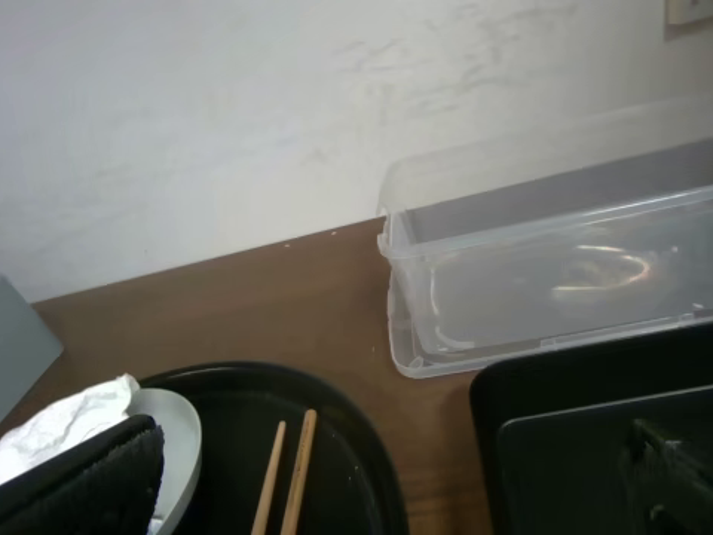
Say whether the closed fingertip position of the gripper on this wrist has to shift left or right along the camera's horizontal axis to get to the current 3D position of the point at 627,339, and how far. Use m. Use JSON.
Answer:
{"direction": "right", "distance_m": 0.149}

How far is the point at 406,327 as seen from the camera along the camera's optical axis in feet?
1.312

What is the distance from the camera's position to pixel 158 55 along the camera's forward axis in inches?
21.42

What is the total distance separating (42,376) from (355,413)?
39.0 cm

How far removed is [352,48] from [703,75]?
0.407m

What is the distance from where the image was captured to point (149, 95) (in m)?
0.565

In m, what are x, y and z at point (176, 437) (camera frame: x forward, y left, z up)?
(0.347, 0.126, -0.120)

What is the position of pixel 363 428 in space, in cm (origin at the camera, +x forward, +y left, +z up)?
(30.2, -0.5, -10.1)

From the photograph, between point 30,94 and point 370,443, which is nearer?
point 370,443

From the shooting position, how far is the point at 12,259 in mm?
677

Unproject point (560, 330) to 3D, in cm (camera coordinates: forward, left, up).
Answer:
(33.5, -14.6, -4.5)

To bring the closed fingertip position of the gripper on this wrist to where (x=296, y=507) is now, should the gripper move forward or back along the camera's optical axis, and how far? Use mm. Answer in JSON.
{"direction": "forward", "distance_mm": 184}

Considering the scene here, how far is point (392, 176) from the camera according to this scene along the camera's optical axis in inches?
17.01

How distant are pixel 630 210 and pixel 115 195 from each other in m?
0.588

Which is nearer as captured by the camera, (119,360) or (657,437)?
(657,437)

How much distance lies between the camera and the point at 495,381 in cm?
27.5

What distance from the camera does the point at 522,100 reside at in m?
0.551

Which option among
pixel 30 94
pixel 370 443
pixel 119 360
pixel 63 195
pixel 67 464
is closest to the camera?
pixel 67 464

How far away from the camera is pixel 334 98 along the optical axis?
0.560 m

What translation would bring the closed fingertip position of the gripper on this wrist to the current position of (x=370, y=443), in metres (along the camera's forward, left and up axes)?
(0.196, -0.003, -0.072)

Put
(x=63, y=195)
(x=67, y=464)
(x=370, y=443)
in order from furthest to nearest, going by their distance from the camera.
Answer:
1. (x=63, y=195)
2. (x=370, y=443)
3. (x=67, y=464)

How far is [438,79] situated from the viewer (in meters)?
0.544

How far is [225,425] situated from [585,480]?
24.8 centimetres

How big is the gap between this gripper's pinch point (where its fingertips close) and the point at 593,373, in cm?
22.3

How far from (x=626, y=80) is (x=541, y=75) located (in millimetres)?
101

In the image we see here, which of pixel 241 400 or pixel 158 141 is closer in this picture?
pixel 241 400

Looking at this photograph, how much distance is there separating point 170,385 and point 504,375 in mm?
274
